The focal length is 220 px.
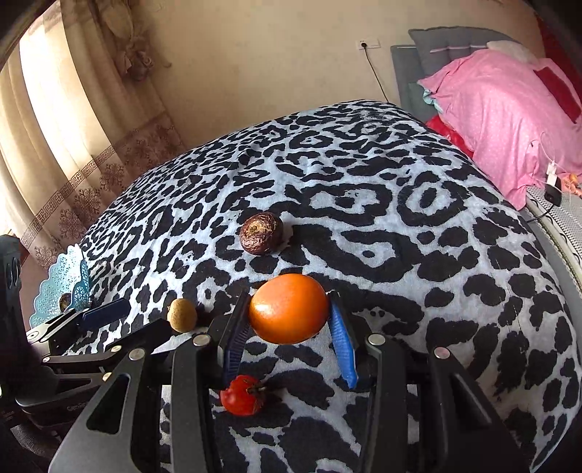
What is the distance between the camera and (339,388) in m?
0.107

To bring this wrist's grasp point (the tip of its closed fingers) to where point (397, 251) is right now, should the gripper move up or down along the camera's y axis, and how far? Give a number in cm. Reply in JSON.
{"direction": "up", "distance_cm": 2.8}

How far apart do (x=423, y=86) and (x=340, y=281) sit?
1.544 meters

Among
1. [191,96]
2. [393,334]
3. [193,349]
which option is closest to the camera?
[193,349]

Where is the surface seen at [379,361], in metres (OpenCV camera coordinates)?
(0.032, 0.042, 0.065)

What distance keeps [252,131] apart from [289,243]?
1.132 feet

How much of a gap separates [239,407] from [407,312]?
0.389 feet

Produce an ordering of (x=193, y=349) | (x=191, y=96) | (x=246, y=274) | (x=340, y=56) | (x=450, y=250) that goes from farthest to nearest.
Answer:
(x=191, y=96) > (x=340, y=56) > (x=246, y=274) > (x=450, y=250) > (x=193, y=349)

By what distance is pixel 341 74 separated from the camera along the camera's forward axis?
121.1 cm

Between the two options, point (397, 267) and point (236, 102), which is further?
point (236, 102)

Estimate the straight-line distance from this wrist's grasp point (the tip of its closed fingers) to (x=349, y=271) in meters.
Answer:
0.055

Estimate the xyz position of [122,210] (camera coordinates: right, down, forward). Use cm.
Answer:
(-38.9, -7.0, 41.4)

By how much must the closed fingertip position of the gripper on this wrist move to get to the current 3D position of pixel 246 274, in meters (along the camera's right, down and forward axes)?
(-0.038, -0.007, 0.058)

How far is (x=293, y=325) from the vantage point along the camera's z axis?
9.8cm

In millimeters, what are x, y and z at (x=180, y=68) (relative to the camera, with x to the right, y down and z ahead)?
(-780, -1237, 1121)

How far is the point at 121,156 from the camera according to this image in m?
0.908

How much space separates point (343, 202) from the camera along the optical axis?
209 millimetres

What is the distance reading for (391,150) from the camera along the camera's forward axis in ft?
0.793

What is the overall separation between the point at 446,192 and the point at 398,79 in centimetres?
160.0

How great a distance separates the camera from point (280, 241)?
19.2 cm

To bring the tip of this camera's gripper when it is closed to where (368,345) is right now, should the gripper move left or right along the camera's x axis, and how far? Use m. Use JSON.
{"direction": "right", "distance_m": 0.029}

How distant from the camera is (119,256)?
0.284 metres

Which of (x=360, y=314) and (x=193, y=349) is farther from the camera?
(x=360, y=314)

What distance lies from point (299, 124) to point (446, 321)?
40.5 centimetres

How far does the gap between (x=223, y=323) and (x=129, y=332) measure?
17.8 centimetres

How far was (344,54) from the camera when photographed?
1.105 metres

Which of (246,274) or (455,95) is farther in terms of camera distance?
(455,95)
